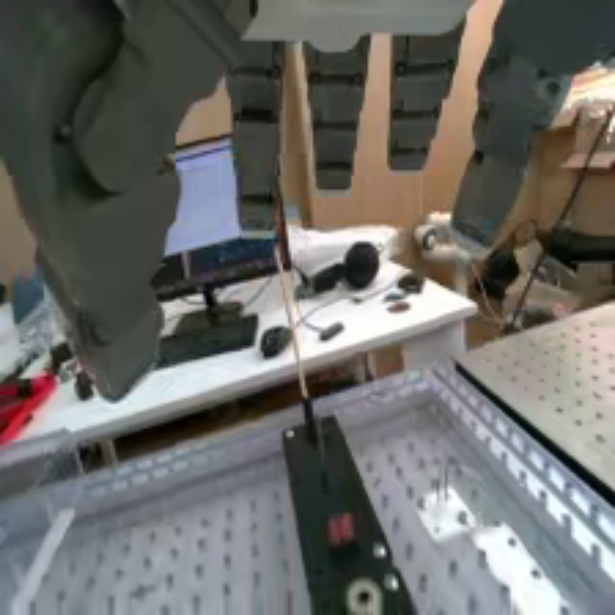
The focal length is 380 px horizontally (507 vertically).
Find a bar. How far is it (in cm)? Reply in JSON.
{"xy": [319, 512], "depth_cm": 33.9}
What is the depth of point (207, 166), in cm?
107.0
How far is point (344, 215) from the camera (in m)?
2.683
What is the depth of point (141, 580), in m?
0.325
